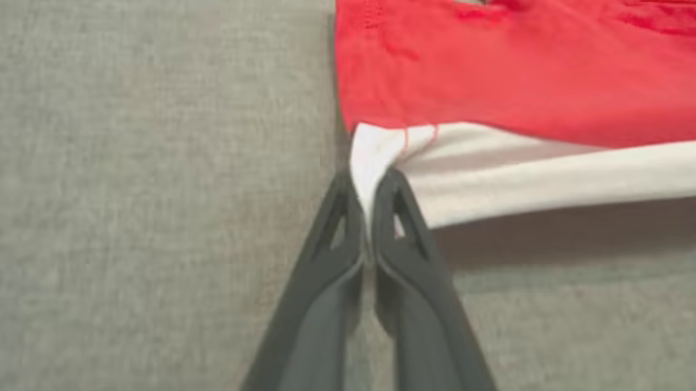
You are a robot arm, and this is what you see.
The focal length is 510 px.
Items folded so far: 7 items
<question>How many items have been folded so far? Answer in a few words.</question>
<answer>7 items</answer>
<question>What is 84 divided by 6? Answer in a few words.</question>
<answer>14</answer>
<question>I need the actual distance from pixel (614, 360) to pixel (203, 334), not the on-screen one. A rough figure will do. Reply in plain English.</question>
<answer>Estimated: 102 millimetres.</answer>
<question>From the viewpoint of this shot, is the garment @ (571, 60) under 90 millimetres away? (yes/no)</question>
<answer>no</answer>
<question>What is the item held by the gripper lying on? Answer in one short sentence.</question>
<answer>It is lying on a grey, woven-looking surface.</answer>
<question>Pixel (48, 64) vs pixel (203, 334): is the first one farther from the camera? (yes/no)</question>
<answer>yes</answer>
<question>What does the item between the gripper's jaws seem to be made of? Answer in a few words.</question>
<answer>Soft fabric</answer>
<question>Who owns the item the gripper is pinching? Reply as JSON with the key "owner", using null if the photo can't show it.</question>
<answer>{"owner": null}</answer>
